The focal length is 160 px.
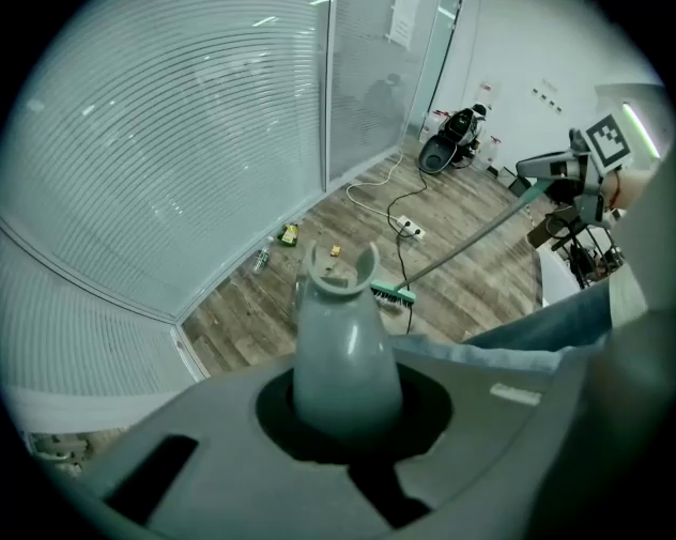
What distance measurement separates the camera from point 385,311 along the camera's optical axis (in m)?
0.764

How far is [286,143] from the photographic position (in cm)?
62.2

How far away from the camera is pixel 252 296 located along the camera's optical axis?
766mm

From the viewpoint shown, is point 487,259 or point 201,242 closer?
point 201,242

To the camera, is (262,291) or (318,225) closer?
(262,291)

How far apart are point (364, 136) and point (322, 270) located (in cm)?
105.9

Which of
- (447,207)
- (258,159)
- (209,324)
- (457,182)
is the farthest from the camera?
(457,182)

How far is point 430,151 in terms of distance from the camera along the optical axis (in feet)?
4.131

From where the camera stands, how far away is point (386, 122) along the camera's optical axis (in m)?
1.058

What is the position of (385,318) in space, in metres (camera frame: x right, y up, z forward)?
(0.232, -0.236, 0.752)

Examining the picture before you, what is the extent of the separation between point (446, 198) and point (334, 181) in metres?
1.007

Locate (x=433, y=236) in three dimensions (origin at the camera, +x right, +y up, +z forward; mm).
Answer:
(654, 225, 992)

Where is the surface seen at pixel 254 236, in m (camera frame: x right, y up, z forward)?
(-0.479, 0.188, 0.849)

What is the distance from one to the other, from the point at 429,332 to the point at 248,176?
112.5 centimetres

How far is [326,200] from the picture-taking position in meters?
1.090

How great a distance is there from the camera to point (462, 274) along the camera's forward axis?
0.873m

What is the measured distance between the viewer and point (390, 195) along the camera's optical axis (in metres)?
1.155

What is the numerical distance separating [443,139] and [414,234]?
122.9 cm

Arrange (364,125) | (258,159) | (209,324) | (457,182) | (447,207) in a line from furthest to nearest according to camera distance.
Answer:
(457,182)
(447,207)
(364,125)
(209,324)
(258,159)

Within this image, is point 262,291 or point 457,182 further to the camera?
point 457,182

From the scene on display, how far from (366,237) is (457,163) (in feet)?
6.140

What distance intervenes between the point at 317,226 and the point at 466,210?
1.329 meters

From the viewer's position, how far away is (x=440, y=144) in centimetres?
119.7
